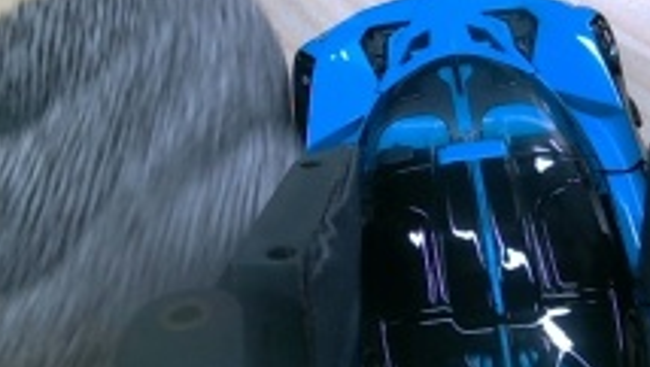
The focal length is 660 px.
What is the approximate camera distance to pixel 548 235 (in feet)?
0.269

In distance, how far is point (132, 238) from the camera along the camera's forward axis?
135mm

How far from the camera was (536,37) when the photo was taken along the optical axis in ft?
0.432

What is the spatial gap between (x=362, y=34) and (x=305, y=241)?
8.2 cm

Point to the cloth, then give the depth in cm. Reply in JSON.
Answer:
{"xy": [62, 162], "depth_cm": 13.9}

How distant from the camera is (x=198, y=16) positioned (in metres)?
0.149

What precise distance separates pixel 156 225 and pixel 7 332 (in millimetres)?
32

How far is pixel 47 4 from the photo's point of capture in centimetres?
15.5

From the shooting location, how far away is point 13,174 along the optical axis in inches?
5.43

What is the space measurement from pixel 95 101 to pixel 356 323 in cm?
8.3

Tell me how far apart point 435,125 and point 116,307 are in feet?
0.225

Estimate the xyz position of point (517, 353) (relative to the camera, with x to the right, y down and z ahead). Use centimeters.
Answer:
(2.3, 2.0, 7.7)

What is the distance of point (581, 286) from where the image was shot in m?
0.079

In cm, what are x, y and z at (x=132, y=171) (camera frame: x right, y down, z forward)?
(-3.6, -0.3, 13.7)

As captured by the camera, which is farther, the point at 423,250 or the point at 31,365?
the point at 31,365

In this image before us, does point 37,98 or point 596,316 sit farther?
point 37,98

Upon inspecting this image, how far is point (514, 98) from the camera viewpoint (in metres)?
0.122

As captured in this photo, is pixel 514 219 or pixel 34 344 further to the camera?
pixel 34 344
